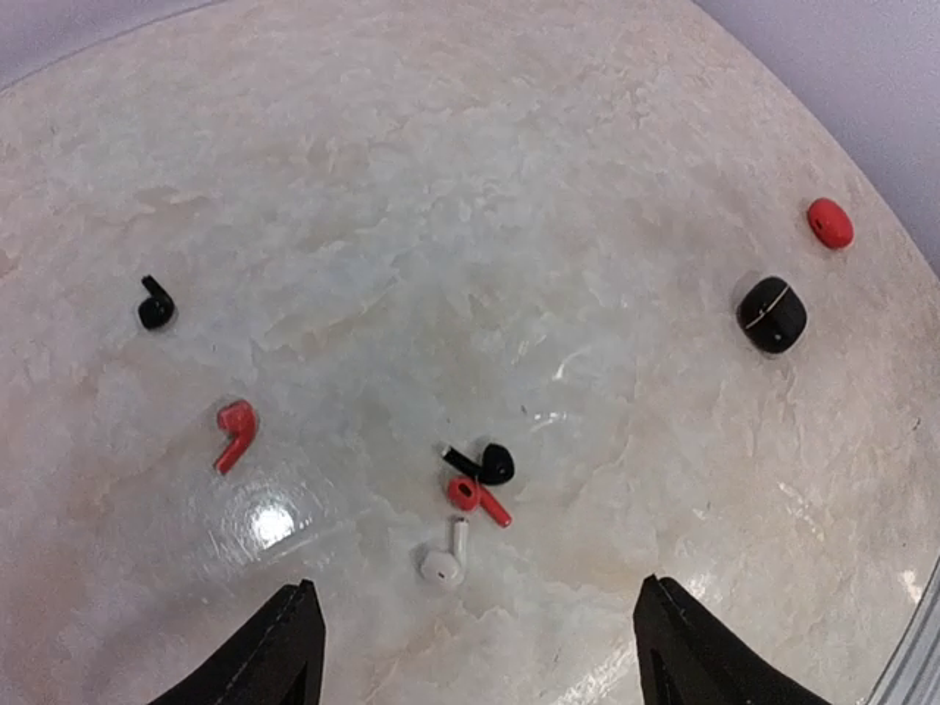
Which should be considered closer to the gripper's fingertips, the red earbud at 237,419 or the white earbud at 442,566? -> white earbud
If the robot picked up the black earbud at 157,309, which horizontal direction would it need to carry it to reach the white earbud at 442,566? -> right
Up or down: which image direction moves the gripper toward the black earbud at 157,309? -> up
